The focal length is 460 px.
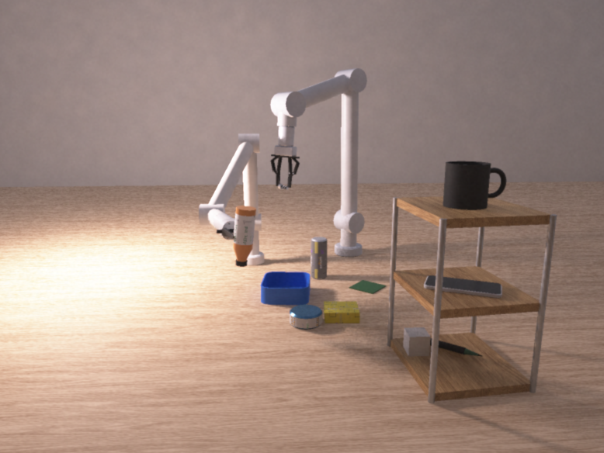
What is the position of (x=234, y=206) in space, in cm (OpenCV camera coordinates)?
(-40.9, -12.1, 282.3)

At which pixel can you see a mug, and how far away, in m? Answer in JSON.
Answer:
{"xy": [470, 185], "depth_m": 0.853}

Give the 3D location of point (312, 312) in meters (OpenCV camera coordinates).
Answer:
(0.026, 0.219, 1.176)

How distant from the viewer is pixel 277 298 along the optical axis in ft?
4.311

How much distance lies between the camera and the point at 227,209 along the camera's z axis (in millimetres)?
2725

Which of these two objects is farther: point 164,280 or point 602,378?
point 164,280

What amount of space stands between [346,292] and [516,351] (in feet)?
1.670

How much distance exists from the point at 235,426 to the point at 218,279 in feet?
2.522

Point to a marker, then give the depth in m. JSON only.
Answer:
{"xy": [456, 348], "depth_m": 1.005}

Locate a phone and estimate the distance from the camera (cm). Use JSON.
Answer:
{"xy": [466, 286], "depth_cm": 91.5}

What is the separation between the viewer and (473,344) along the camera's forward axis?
41.20 inches

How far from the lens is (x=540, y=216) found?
815 mm

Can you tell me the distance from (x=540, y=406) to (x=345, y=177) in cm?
105.6

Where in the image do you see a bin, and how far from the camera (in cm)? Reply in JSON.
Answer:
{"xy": [285, 293], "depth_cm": 131.0}

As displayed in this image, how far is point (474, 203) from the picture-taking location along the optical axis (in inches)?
33.87

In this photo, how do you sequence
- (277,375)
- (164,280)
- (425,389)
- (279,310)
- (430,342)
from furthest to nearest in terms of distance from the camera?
(164,280)
(279,310)
(430,342)
(277,375)
(425,389)

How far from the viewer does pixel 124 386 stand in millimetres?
915

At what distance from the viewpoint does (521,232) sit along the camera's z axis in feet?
7.106

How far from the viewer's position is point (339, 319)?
1.194 m

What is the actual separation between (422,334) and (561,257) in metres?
1.064
